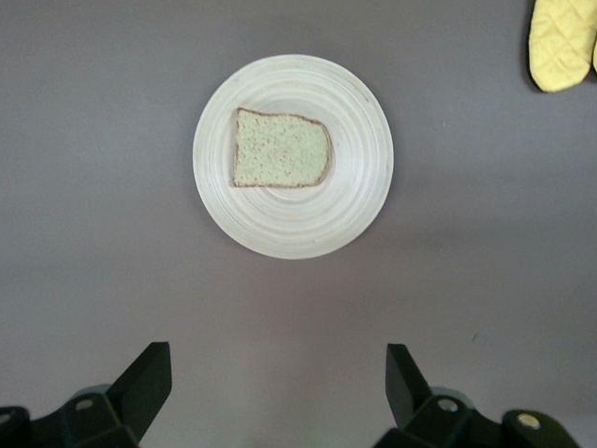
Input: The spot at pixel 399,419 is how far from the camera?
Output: 128 millimeters
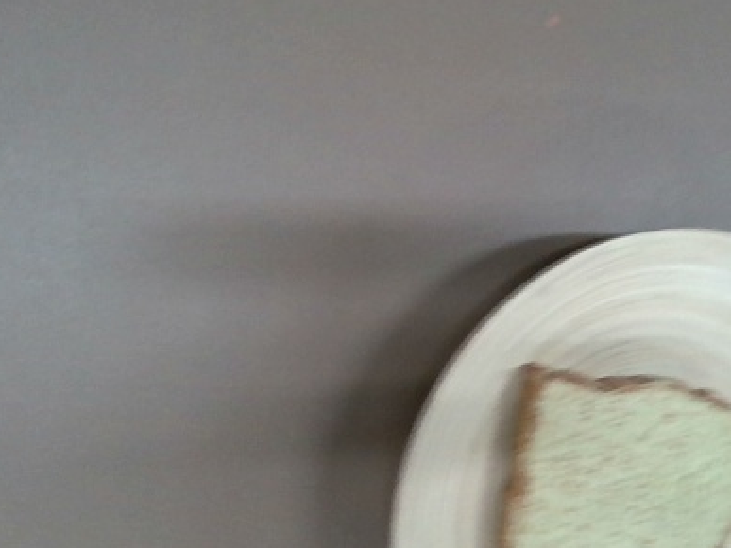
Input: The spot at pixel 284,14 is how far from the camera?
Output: 352 millimeters
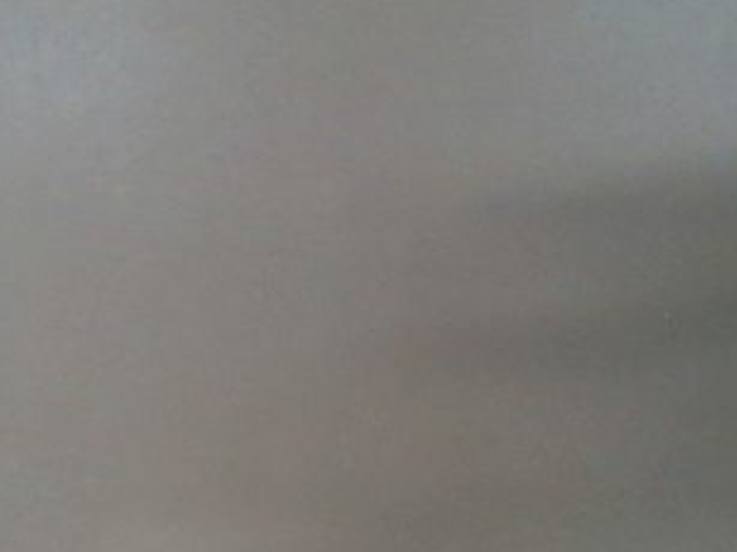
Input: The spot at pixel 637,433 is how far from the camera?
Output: 651 millimeters
